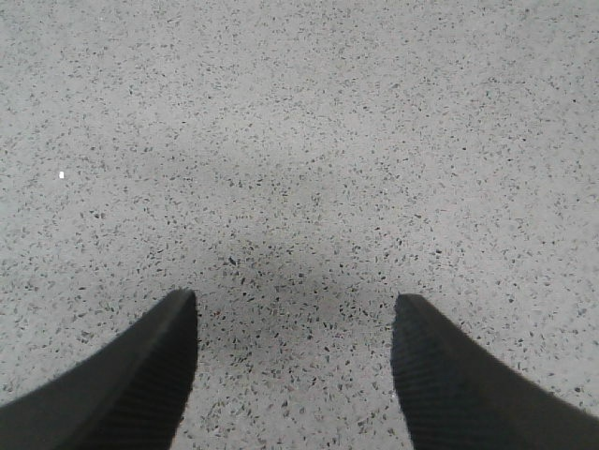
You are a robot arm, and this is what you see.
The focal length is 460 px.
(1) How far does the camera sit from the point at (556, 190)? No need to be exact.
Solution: 29 centimeters
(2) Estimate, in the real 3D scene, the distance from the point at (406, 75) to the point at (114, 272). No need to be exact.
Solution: 23 centimeters
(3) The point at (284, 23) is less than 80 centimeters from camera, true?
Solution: Yes
